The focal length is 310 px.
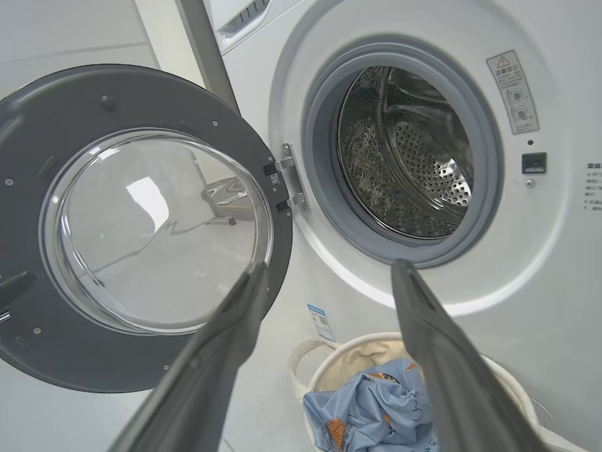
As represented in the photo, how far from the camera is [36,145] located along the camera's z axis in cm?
36.0

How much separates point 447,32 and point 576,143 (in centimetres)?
17.3

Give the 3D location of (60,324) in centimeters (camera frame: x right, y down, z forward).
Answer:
(-28.9, 11.9, 38.8)

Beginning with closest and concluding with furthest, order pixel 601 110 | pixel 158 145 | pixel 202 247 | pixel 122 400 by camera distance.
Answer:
pixel 601 110 → pixel 158 145 → pixel 202 247 → pixel 122 400

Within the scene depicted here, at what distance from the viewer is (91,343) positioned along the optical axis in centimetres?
41.2

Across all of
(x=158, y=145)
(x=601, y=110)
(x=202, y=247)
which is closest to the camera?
(x=601, y=110)

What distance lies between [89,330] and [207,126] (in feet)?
1.06

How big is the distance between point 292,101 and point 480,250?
38.2 cm

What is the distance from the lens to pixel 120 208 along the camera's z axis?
437mm

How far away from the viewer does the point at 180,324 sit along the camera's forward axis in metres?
0.50

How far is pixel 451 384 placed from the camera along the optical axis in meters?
0.06

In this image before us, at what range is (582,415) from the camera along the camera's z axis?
0.35 metres

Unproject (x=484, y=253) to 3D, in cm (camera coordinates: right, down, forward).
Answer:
(24.4, 3.7, 38.9)

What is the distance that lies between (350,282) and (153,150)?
0.41 metres

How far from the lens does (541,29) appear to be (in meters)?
0.24

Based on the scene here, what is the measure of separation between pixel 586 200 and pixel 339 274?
16.80 inches

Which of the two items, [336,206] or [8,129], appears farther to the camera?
[336,206]

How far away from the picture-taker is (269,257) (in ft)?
1.89

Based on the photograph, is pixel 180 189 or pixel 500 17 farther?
pixel 180 189

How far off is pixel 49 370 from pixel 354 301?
47.7cm

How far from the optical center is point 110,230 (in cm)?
43.1

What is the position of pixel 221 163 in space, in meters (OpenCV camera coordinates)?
(-0.130, -0.102, 0.514)

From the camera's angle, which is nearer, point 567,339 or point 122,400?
point 567,339
